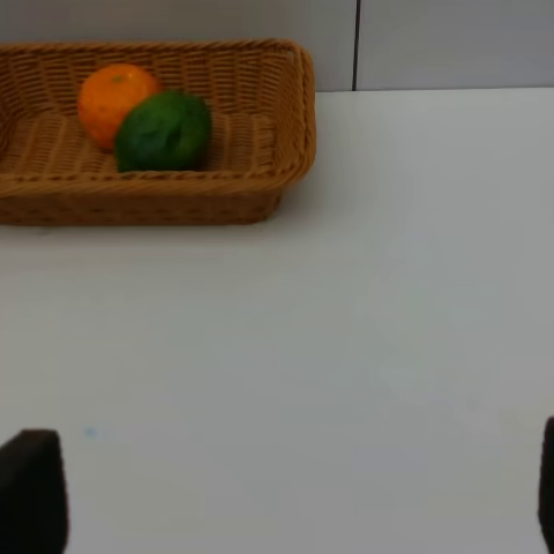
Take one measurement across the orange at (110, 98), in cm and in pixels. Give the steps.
Real size ≈ 6.9 cm
Opposite edges: (85, 129), (138, 67)
Size in pixels = √((138 - 85)² + (129 - 67)²) = 82 px
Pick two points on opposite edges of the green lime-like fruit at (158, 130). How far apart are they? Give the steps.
Real size ≈ 7.1 cm
Opposite edges: (117, 131), (211, 129)
Size in pixels = √((211 - 117)² + (131 - 129)²) = 94 px
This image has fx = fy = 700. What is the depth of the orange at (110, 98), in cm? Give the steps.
Distance from the camera = focal length · real size / size in pixels = 700 · 6.9 / 82 = 58.9 cm
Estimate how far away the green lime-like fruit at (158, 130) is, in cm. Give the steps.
Distance from the camera = focal length · real size / size in pixels = 700 · 7.1 / 94 = 52.9 cm
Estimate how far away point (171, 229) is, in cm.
55.3
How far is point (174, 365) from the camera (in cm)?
46.2
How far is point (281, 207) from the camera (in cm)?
56.6
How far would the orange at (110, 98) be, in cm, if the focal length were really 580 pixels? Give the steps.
Distance from the camera = focal length · real size / size in pixels = 580 · 6.9 / 82 = 48.8 cm
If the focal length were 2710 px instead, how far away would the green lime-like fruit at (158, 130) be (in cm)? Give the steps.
Distance from the camera = focal length · real size / size in pixels = 2710 · 7.1 / 94 = 204.7 cm
